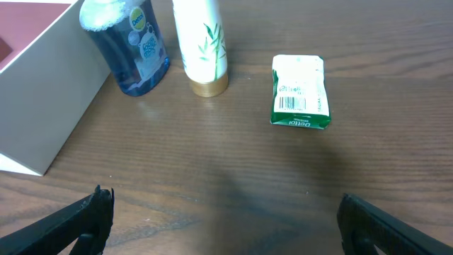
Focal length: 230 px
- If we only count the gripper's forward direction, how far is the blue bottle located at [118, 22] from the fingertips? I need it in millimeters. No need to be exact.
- ~163 mm.
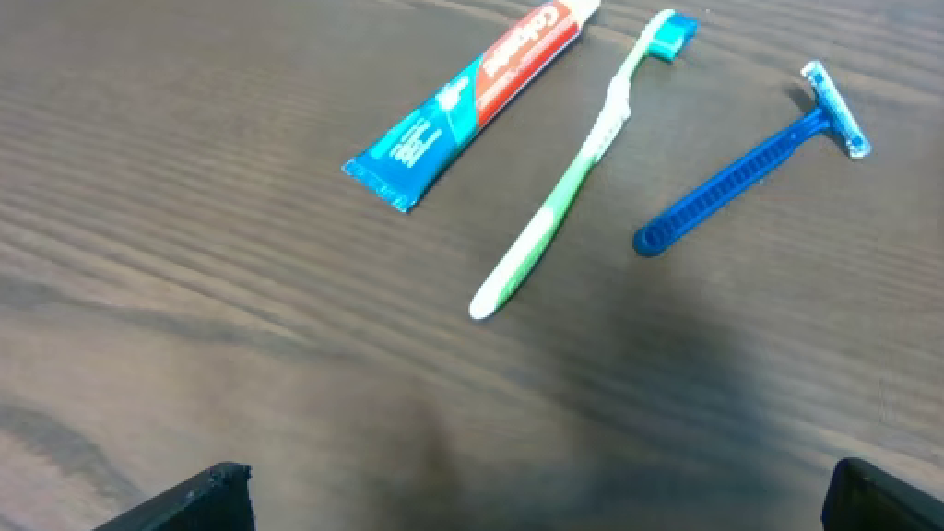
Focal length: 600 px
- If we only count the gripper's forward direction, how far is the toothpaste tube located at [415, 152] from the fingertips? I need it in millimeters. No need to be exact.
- ~162 mm.
